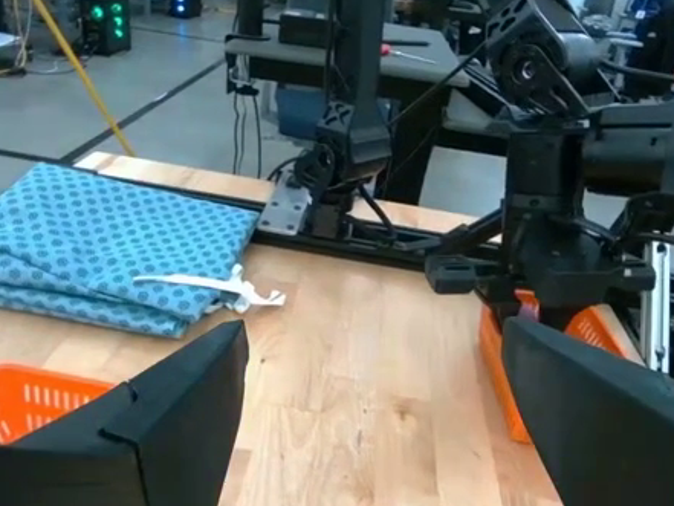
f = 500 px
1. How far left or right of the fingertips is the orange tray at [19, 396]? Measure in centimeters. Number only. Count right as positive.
-22.9
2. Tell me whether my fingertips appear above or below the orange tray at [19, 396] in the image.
above
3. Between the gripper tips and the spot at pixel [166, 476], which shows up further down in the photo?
the spot at pixel [166, 476]
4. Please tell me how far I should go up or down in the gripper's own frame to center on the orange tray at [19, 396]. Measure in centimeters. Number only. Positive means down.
15.9
